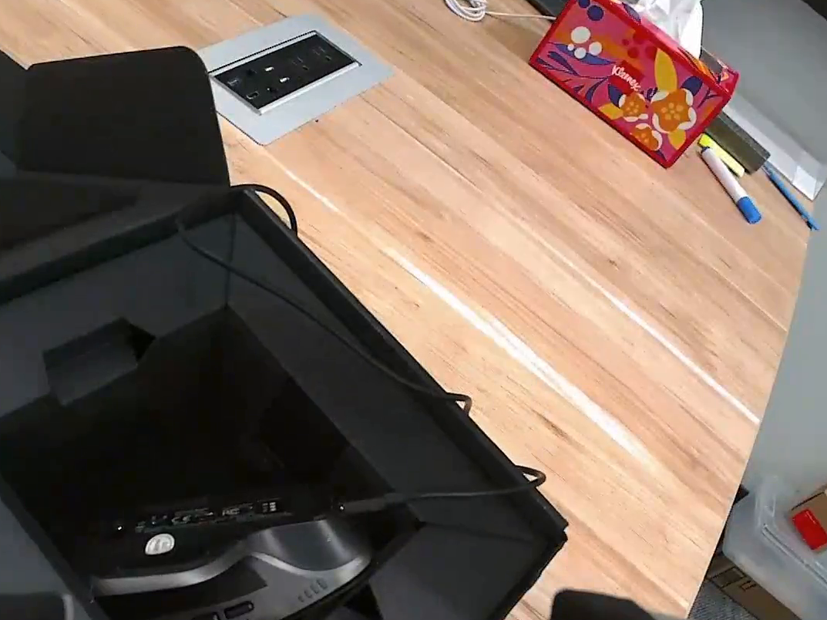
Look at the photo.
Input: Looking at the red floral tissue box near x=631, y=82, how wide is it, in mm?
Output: 123 mm
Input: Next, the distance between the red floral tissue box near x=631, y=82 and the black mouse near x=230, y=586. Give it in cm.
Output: 87.5 cm
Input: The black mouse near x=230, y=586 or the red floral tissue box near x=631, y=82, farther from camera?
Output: The red floral tissue box
